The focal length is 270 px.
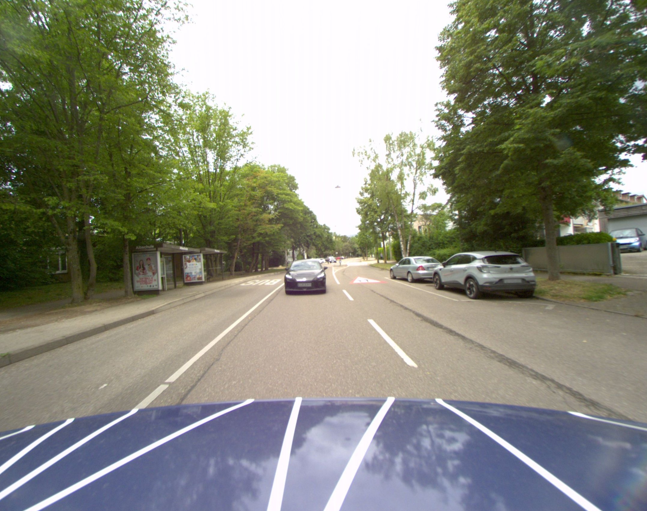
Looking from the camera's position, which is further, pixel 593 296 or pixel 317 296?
pixel 317 296

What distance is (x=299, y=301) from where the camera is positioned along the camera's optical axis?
1063cm

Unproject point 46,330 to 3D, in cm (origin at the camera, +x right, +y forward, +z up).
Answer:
(-710, 633, -192)

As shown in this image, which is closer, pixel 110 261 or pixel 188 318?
pixel 188 318

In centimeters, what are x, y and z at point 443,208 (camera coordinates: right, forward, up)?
(1417, 3438, 562)

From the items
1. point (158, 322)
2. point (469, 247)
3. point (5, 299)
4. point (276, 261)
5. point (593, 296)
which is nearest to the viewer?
point (158, 322)

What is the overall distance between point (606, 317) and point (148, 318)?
39.5 feet

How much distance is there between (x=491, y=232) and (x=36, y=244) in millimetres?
26088

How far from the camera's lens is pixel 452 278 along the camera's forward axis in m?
10.7

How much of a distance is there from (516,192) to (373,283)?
8.05 metres

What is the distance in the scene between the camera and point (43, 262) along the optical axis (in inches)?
651

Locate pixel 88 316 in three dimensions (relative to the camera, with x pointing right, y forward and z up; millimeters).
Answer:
(-7768, 8306, -2001)

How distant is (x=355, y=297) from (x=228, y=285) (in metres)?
7.96

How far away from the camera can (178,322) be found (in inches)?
289

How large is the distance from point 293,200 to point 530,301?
2591 centimetres

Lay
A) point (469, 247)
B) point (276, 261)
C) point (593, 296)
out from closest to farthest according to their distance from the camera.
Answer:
1. point (593, 296)
2. point (469, 247)
3. point (276, 261)

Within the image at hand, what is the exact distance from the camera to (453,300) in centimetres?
1029

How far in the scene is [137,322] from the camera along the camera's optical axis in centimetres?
718

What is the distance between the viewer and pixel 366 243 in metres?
71.2

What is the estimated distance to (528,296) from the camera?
8.68 m

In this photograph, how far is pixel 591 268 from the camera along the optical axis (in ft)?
43.0

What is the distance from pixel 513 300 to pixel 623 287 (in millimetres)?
4124

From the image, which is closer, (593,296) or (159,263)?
(593,296)
